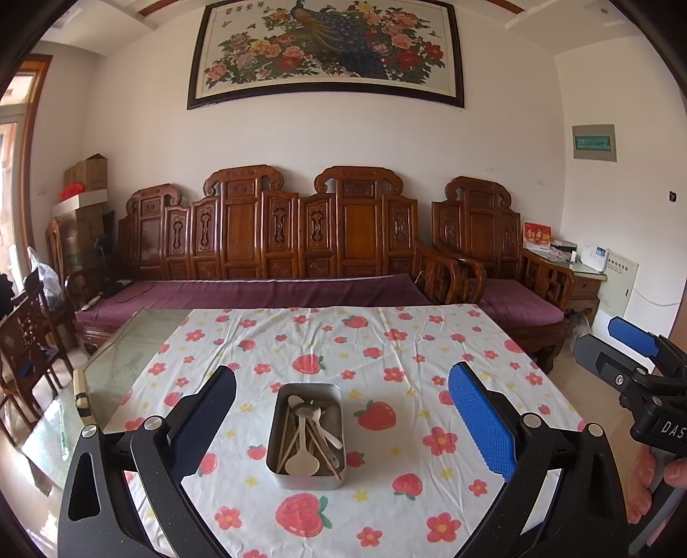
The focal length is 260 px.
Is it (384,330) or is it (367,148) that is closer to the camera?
(384,330)

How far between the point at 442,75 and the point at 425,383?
1792mm

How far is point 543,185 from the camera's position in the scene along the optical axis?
146.8 centimetres

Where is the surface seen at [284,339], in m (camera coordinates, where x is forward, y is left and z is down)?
(0.738, 0.167, 0.135)

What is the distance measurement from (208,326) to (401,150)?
1.408 m

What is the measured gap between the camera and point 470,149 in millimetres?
1405

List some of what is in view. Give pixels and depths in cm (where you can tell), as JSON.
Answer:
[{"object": "wooden chair", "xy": [26, 344]}, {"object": "glass table", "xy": [125, 356]}, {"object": "side cabinet", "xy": [584, 275]}, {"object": "strawberry-print tablecloth", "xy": [387, 344], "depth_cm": 72.6}, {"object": "rectangular metal tin", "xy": [275, 466], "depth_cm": 35.3}, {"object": "carved wooden sofa", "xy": [275, 241], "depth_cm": 148.3}]

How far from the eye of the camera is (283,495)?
1.040 ft

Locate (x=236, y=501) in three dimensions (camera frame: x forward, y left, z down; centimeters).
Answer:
(29.2, 16.7, 32.7)

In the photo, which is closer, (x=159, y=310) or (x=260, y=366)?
(x=260, y=366)

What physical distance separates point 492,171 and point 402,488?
6.048ft

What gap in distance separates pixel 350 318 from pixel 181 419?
0.791m

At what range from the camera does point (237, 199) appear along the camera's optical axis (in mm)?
1427

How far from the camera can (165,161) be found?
4.347 ft

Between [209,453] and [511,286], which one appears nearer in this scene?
[209,453]

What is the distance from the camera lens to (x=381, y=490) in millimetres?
329

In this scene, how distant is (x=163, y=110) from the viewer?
1176 mm

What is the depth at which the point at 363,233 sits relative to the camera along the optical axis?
59.10 inches
